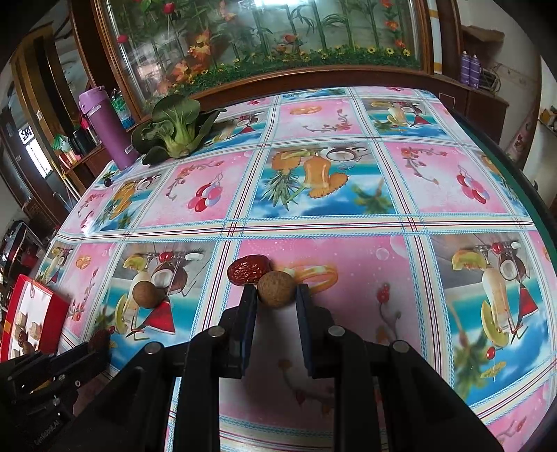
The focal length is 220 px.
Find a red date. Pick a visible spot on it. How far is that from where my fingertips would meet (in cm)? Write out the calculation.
Where the fingertips would meet: pixel (277, 294), depth ≈ 12.9 cm
Red date: pixel (248, 270), depth ≈ 13.0 cm
Forward = object depth − fingertip depth = 13.0 − 12.9 = 0.1 cm
Right of the fingertips ≈ -1.8 cm
Down from the fingertips ≈ -1.5 cm
Straight-line distance = √(forward² + right² + down²) = √(0.1² + (-1.8)² + (-1.5)²) = 2.3 cm
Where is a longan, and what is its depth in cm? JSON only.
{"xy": [276, 288], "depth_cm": 11.5}
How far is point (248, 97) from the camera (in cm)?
95.2
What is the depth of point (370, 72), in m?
0.764
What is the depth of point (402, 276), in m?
0.119
